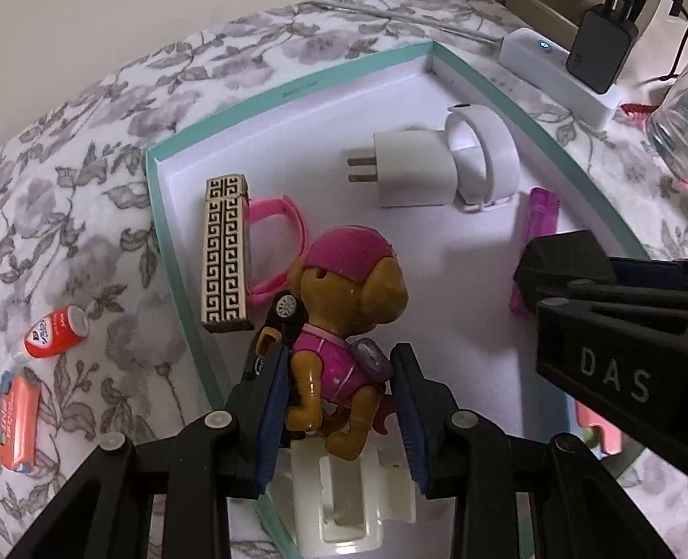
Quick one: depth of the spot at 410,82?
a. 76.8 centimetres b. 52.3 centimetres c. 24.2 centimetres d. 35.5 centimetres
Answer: c.
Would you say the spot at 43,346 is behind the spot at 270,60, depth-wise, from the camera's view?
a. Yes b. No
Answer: b.
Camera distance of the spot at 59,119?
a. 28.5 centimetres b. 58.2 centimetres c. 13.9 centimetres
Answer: a.
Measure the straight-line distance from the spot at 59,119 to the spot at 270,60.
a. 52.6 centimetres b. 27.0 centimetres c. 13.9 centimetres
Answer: b.
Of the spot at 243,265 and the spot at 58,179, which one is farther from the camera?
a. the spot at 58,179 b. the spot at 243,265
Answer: a.
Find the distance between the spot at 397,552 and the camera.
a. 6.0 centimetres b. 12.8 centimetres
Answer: b.
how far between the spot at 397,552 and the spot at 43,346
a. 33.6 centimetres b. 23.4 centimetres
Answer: b.
